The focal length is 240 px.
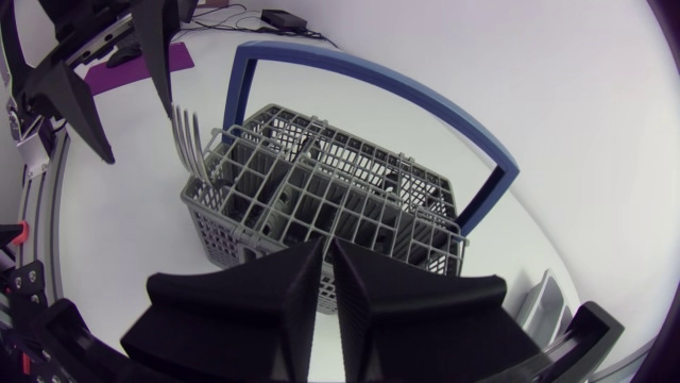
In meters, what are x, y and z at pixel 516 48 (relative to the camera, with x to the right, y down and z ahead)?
(0.466, -0.326, 0.400)

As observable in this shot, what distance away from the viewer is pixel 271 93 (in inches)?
19.45

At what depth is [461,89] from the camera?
572 mm

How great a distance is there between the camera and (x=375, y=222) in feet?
0.56

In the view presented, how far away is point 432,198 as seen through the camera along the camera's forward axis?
225mm

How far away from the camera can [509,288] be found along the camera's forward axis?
308mm

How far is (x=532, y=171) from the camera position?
1.547 feet

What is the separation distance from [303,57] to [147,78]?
0.55 metres

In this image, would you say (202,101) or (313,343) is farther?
(202,101)

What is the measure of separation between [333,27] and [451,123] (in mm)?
928

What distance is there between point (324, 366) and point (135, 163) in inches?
14.55

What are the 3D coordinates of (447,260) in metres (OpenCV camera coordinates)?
(0.092, 0.063, 0.165)

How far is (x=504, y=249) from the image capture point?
0.37 metres

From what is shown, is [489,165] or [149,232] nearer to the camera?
[149,232]

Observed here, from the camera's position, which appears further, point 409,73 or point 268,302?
point 409,73

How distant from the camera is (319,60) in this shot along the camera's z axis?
12.6cm

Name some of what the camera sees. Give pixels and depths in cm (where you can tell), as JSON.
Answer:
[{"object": "basket", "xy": [318, 192], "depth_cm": 18.3}, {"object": "fork", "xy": [191, 144]}]

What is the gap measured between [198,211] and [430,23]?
737 millimetres
